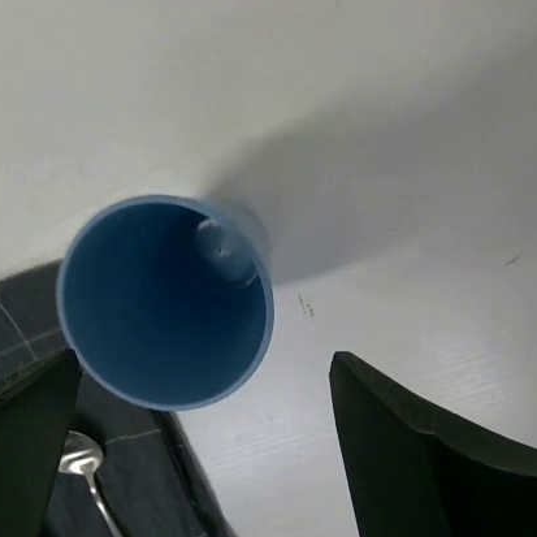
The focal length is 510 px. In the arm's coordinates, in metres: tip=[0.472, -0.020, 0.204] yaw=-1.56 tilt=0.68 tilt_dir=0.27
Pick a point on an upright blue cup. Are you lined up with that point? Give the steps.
Upright blue cup: pixel (165, 299)
Where the gripper would land, going straight down: (271, 265)
Error right in the image ≈ -0.053 m
Error up in the image ≈ -0.014 m
Image right, in the arm's axes = (cos(yaw), sin(yaw)) = (cos(-1.56), sin(-1.56)) = (0.011, -1.000)
Image up, in the arm's axes = (-sin(yaw), cos(yaw)) = (1.000, 0.011)
Move = error right × image right + error up × image up = -0.053 × (0.011, -1.000) + (-0.014) × (1.000, 0.011) = (-0.015, 0.053) m
Target = tip + move = (0.472, -0.020) + (-0.015, 0.053) = (0.457, 0.033) m
Distance to move = √((-0.015)² + 0.053²) = 0.055 m
Lined up (within 0.02 m)? 0.055 ≥ 0.02, so no
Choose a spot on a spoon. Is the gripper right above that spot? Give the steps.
Spoon: pixel (83, 458)
Where the gripper would land, going straight down: (271, 265)
Error right in the image ≈ -0.130 m
Error up in the image ≈ -0.144 m
Image right, in the arm's axes = (cos(yaw), sin(yaw)) = (cos(-1.56), sin(-1.56)) = (0.011, -1.000)
Image up, in the arm's axes = (-sin(yaw), cos(yaw)) = (1.000, 0.011)
Move = error right × image right + error up × image up = -0.130 × (0.011, -1.000) + (-0.144) × (1.000, 0.011) = (-0.145, 0.128) m
Target = tip + move = (0.472, -0.020) + (-0.145, 0.128) = (0.327, 0.108) m
Distance to move = √((-0.145)² + 0.128²) = 0.193 m
Lined up (within 0.02 m)? 0.193 ≥ 0.02, so no
